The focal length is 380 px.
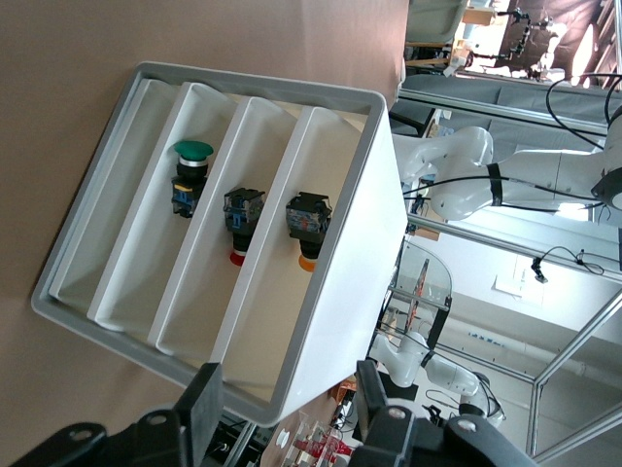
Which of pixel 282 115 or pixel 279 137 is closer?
pixel 282 115

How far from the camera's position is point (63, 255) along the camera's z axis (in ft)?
1.266

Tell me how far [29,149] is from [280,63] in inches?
17.93

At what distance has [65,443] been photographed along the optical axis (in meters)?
0.101

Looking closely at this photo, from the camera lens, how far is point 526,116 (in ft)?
4.899

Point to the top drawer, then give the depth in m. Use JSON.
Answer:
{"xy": [321, 321], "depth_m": 0.314}

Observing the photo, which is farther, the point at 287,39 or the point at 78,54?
the point at 287,39

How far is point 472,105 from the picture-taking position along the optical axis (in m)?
1.575

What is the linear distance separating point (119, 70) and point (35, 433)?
42.3 cm

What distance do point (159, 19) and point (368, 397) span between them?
46.8cm

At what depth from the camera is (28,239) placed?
1.195 ft

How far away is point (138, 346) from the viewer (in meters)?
0.331

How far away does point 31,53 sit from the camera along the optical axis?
323 millimetres

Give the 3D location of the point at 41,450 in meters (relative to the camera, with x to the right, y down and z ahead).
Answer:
(-0.072, 0.056, 0.099)

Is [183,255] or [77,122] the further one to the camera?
[77,122]

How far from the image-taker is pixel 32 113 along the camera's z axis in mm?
336

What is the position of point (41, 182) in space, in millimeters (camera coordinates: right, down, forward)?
(-263, -53, 360)

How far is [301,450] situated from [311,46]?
1.484 m

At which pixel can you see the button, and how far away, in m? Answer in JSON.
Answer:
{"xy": [308, 219], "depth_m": 0.353}
